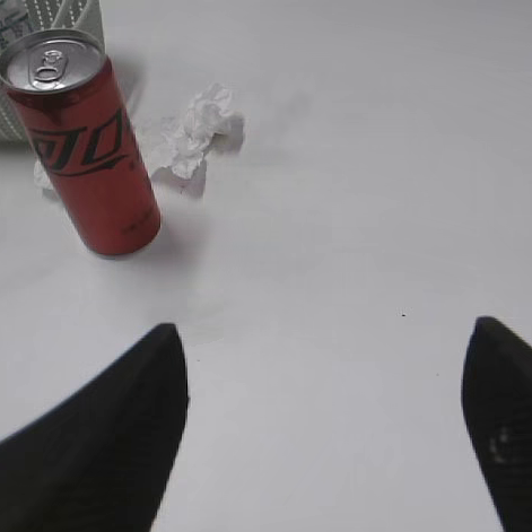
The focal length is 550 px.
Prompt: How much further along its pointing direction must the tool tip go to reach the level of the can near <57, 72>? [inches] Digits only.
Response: 7.7

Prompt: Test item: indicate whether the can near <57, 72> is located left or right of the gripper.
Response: left

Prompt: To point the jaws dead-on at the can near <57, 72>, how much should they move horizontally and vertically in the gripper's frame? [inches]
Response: left: 5.2 and up: 1.5

